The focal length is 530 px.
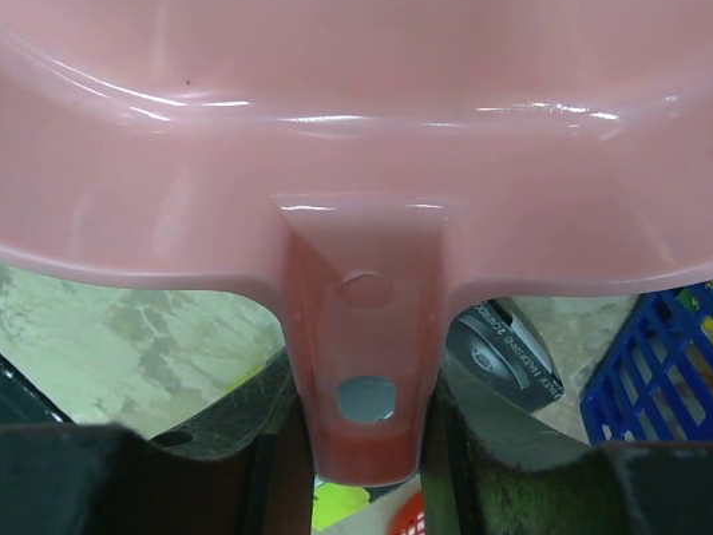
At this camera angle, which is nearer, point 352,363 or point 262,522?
point 262,522

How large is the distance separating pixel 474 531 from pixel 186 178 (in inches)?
2.68

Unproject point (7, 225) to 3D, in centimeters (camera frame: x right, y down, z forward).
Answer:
(-4.8, -0.6, 7.3)

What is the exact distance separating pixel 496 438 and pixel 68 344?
0.321m

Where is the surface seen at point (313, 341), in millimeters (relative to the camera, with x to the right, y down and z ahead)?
(-8, 14, 97)

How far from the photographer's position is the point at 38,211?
7.5 cm

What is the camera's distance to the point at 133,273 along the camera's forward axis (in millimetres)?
71

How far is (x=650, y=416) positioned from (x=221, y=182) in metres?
0.271

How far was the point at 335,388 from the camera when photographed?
0.105 metres

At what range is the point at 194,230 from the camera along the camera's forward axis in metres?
0.077

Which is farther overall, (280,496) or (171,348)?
(171,348)

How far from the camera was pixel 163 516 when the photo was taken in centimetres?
4.6

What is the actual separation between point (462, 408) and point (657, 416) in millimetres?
226

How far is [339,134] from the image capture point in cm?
9.0

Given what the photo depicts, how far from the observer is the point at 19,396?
1.133 feet

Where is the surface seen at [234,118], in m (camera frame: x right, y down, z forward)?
(-0.020, -0.025, 0.089)

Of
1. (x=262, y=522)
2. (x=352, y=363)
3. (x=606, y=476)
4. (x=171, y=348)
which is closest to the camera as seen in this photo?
(x=606, y=476)

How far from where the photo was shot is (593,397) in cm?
32.8

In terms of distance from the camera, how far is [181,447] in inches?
2.73

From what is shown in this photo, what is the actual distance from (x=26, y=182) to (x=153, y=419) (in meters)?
0.319

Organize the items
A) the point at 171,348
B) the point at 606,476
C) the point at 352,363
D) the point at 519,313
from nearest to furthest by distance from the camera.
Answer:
1. the point at 606,476
2. the point at 352,363
3. the point at 519,313
4. the point at 171,348

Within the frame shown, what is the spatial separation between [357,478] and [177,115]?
84 millimetres
